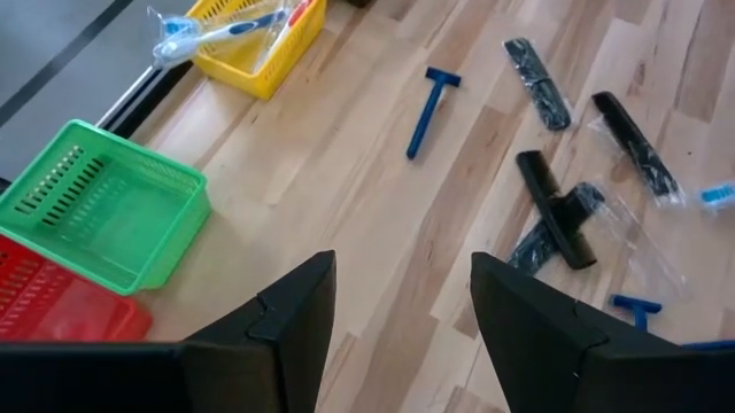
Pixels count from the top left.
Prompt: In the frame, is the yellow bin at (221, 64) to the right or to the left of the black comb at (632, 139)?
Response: Left

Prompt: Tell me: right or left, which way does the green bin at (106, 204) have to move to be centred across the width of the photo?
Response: Right

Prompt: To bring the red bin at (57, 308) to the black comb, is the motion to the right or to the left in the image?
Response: Right

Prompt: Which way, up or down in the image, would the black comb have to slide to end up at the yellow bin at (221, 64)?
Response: Up

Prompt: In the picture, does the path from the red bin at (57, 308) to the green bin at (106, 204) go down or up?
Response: Up

